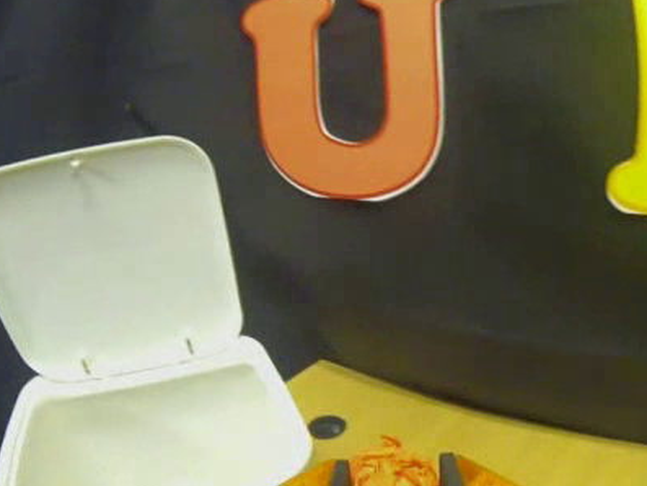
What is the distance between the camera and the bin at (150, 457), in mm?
456 mm
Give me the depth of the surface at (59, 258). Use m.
0.366 m
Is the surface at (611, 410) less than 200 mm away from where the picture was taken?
no
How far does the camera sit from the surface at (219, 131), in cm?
71.0 cm
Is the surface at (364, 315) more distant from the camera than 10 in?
yes
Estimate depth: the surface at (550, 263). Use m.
0.472 m
